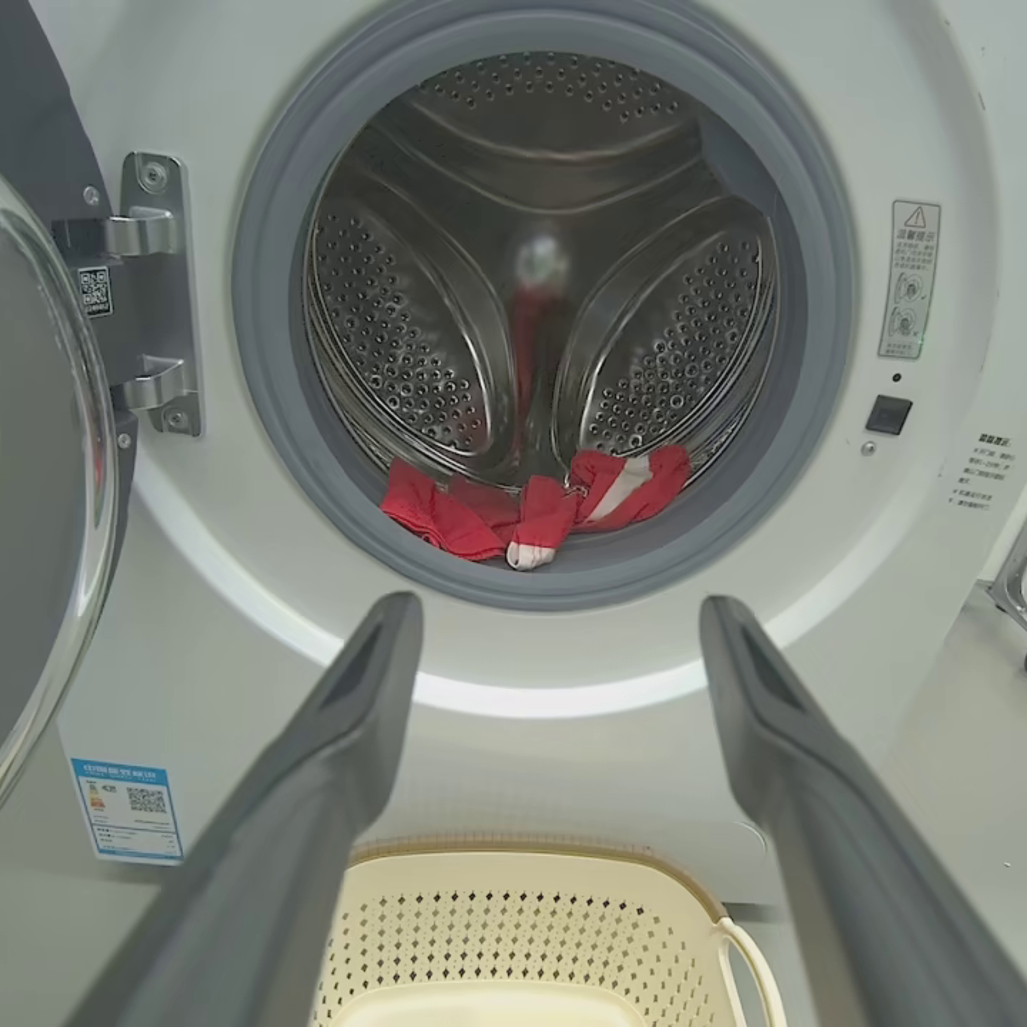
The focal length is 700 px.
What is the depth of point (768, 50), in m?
0.300
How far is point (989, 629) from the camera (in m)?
1.148
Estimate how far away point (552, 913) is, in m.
0.479
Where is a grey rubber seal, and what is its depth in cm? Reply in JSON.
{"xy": [422, 37], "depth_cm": 29.3}
